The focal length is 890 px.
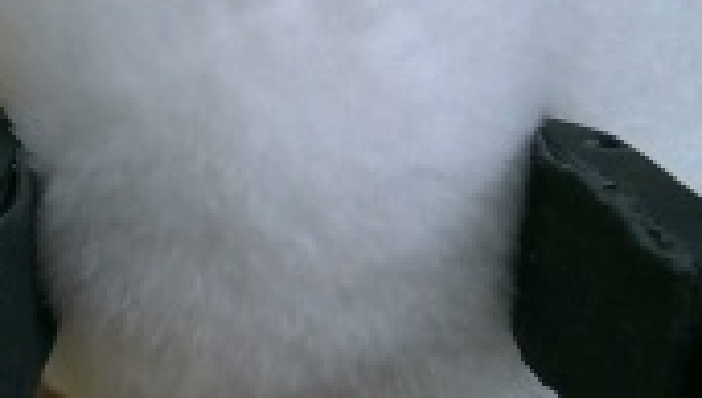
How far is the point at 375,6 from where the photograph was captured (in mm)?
87

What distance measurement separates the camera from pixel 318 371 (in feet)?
0.302

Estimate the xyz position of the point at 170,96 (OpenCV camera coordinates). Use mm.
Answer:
(-18, -10, 85)

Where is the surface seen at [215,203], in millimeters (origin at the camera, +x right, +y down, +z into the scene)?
(-13, 0, 85)

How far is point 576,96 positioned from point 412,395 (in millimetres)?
36

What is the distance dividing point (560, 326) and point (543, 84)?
2.5 cm

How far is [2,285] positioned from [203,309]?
0.021 meters

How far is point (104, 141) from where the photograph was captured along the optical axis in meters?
0.086

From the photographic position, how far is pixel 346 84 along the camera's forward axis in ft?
0.281

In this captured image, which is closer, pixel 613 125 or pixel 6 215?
pixel 6 215

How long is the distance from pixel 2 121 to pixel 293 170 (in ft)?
0.111

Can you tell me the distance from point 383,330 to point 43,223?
0.119ft

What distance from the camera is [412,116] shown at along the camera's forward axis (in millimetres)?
88

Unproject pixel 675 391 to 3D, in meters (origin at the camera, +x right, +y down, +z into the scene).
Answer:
(0.024, 0.014, 0.073)

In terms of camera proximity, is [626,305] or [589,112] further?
[589,112]

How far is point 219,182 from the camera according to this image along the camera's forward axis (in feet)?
0.279

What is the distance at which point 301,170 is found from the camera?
0.085m

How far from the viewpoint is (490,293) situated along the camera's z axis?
0.095 metres

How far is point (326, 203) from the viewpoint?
86 mm

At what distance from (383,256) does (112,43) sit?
0.034m
